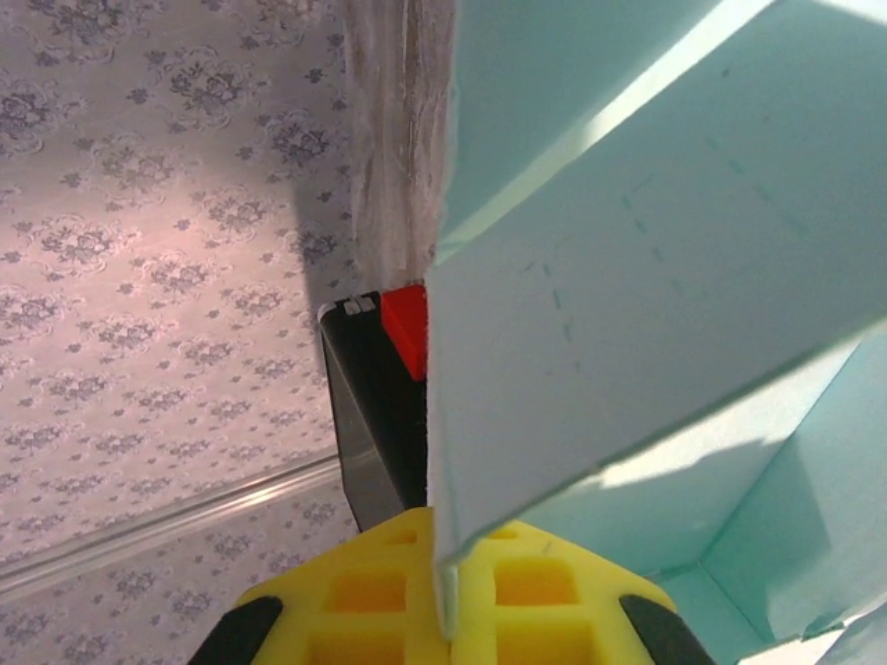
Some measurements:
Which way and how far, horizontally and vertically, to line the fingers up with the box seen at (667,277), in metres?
Right by 0.026 m; up by 0.050 m.

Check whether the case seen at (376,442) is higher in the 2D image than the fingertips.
Yes.

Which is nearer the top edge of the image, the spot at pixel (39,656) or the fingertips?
The fingertips.

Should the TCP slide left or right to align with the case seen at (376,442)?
Left.

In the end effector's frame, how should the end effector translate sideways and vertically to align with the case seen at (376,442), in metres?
Left by 0.044 m; down by 0.137 m.

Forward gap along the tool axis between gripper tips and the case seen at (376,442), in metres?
~0.212 m.

